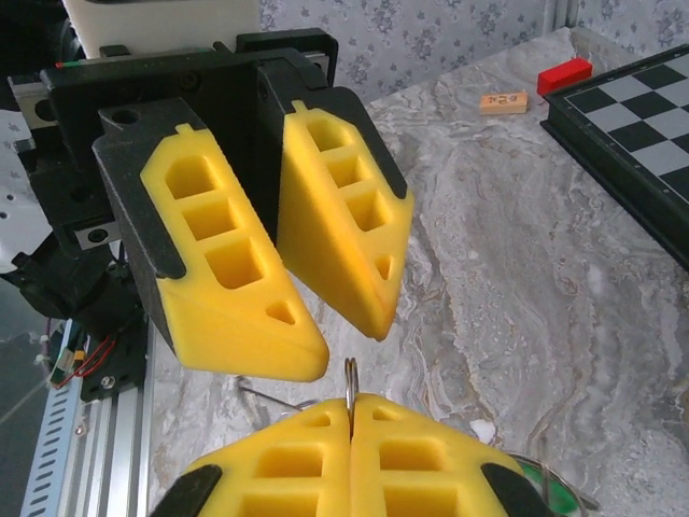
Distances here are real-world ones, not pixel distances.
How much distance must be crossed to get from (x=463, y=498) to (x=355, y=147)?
0.088 meters

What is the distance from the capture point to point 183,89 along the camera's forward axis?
11.4 cm

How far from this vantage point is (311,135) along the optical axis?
0.381ft

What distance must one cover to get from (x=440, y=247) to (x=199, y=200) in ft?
1.278

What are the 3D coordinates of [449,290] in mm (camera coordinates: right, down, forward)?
(104, 31, 422)

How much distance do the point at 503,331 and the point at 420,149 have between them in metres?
0.292

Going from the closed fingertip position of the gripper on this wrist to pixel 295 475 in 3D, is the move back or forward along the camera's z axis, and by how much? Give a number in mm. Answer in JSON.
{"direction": "back", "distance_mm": 20}

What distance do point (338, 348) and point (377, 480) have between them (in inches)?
14.08

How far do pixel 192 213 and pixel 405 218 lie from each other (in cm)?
5.3

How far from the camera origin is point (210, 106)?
121 mm

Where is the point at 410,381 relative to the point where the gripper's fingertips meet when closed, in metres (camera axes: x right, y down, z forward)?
(0.056, 0.074, 0.280)

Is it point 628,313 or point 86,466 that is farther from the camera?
point 86,466

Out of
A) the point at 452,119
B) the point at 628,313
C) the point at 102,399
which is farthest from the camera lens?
the point at 452,119

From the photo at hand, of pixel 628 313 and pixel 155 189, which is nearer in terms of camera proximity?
pixel 155 189

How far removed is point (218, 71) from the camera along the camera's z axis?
116mm

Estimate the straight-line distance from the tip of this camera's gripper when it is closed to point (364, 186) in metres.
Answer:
0.057

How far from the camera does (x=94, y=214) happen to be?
4.98 inches

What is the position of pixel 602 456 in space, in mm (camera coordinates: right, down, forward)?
(186, 143, 302)

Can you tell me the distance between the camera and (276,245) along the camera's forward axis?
147 mm

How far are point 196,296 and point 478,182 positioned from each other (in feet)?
1.551

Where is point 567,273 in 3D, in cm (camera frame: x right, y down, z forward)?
(21.2, 1.3, 40.0)

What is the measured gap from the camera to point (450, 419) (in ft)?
1.129

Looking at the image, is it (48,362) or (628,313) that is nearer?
(628,313)

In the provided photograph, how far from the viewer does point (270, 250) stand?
9.4cm

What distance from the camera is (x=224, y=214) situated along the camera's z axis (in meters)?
0.098

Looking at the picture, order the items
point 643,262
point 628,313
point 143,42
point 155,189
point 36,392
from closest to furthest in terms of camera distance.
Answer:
point 155,189
point 143,42
point 628,313
point 643,262
point 36,392

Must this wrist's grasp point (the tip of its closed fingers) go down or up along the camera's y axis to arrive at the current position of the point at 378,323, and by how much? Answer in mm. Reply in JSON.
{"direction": "up", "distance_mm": 19}
